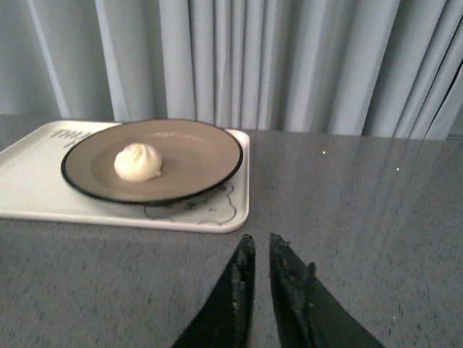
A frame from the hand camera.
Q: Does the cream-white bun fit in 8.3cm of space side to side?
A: yes
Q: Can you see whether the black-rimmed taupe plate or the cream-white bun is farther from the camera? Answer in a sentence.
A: Between the black-rimmed taupe plate and the cream-white bun, the object deeper in the scene is the black-rimmed taupe plate.
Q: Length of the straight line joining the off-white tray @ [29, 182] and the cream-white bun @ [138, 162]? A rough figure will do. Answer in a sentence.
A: The distance of the off-white tray from the cream-white bun is about 18cm.
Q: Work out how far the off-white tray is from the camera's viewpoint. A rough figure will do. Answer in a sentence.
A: Along the camera's viewing axis, the off-white tray is 41cm out.
